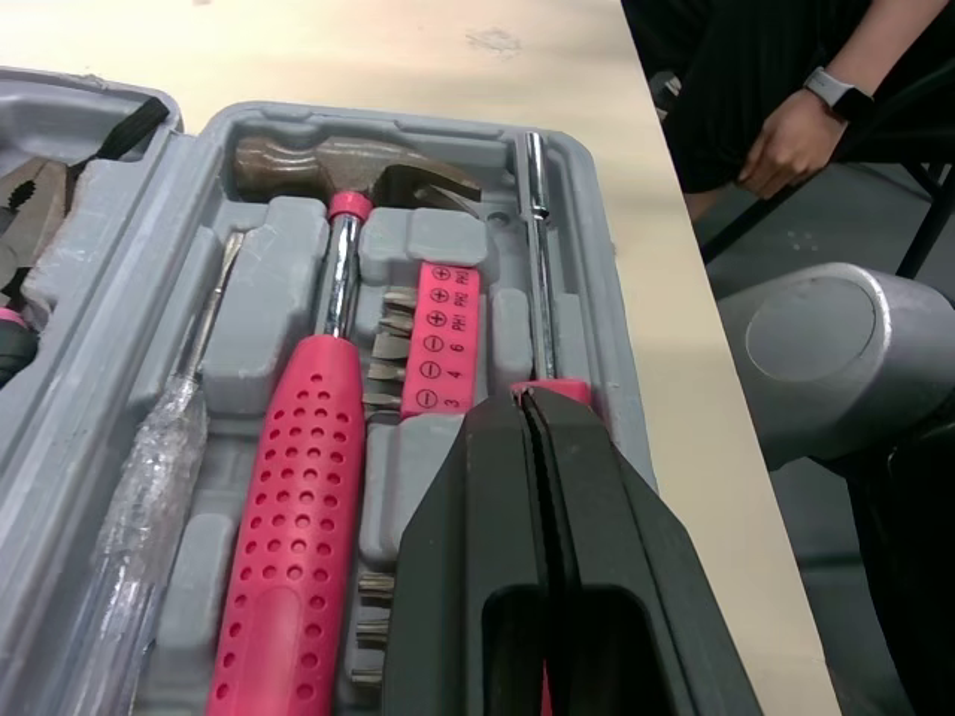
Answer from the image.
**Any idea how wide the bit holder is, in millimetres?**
15 mm

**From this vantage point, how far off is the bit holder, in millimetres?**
135 mm

